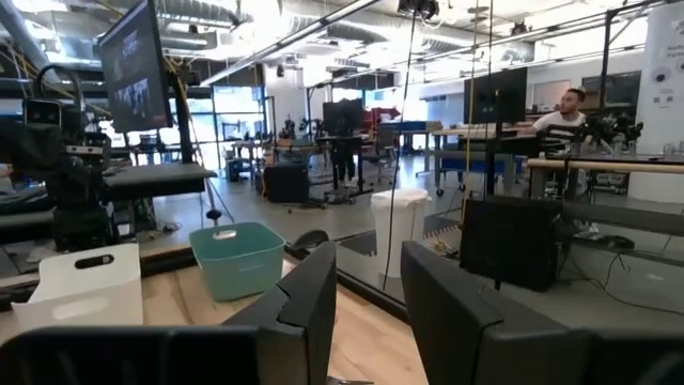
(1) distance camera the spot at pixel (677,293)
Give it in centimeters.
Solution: 212.7 centimeters
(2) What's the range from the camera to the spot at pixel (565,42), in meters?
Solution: 5.022 meters
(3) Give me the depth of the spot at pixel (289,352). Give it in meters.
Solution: 0.047 meters
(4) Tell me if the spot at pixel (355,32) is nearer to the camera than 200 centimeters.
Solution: no
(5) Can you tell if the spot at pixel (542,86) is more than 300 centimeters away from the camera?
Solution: yes
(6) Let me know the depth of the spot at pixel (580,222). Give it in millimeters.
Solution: 2436 millimeters
